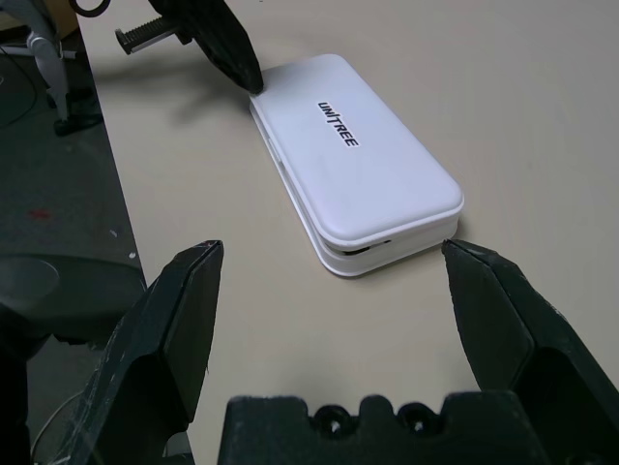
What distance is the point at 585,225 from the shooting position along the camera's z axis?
0.720 feet

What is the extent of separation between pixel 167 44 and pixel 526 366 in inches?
17.26

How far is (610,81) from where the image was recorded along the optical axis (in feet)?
0.991

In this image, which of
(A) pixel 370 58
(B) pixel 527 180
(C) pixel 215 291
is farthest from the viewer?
(A) pixel 370 58

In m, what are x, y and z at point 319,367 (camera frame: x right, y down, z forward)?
(0.008, 0.064, 0.182)

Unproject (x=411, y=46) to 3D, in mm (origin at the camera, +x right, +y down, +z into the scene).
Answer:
(103, -176, 360)

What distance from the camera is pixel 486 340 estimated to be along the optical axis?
0.094 meters

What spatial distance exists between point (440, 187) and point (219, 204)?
0.456 ft

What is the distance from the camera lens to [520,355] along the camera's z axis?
0.079 metres

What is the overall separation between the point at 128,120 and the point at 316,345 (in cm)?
25.4

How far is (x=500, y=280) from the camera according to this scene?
91mm

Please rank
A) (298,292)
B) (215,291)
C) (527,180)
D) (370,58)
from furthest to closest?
(370,58) > (527,180) > (298,292) > (215,291)

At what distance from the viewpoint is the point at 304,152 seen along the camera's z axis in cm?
24.1

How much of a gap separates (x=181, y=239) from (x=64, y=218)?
1.253 metres

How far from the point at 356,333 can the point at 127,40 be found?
27.0 centimetres

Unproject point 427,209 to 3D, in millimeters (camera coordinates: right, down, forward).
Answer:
(67, -12, 206)

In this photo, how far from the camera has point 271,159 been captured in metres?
0.278

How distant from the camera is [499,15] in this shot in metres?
0.384

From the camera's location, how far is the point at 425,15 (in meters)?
0.395

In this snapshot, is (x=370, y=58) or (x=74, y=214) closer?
(x=370, y=58)

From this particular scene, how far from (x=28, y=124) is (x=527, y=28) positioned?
6.199 ft

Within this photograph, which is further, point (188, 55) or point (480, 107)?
point (188, 55)

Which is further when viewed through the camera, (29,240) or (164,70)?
(29,240)
